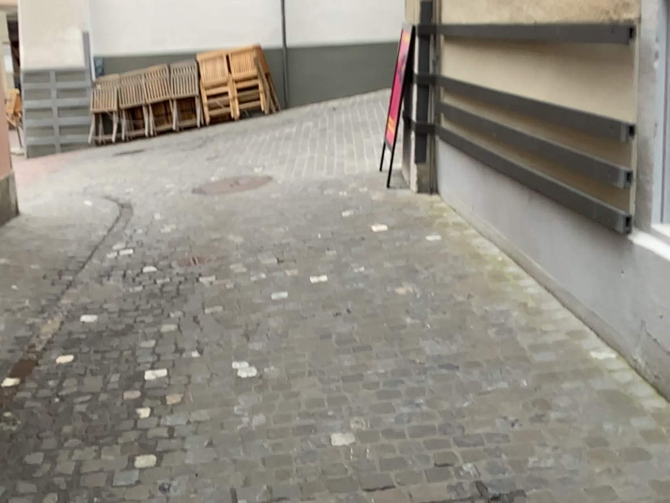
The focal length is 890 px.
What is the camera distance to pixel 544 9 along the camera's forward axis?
4231 millimetres

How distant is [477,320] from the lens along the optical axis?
14.3ft

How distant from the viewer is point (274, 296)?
479 cm

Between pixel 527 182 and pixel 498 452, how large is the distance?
5.98 ft

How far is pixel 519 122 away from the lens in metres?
4.63

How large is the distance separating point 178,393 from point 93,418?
1.21ft

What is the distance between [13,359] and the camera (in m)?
4.30

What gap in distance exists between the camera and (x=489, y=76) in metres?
5.06

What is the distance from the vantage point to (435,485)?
297cm

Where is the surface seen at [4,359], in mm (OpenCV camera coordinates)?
(-1622, 534, 4297)

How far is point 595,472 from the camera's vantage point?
9.76 ft

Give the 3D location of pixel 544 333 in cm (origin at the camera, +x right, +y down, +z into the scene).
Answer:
(93, 37, 413)

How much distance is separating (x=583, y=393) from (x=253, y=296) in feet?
6.26

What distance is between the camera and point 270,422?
346cm

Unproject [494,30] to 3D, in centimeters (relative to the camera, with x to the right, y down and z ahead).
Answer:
(87, -122, 498)
